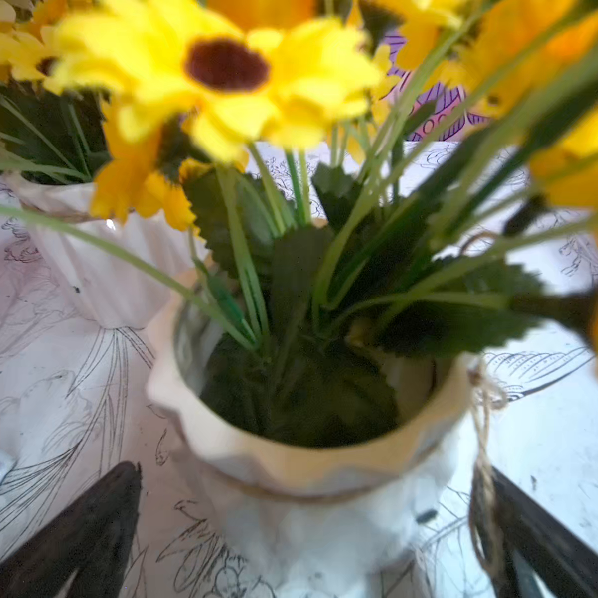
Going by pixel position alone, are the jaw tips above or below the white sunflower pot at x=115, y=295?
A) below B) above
A
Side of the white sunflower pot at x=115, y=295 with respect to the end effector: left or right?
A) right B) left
B
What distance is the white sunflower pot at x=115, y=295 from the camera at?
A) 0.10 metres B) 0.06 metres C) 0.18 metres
C
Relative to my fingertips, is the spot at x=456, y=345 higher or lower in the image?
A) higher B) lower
A
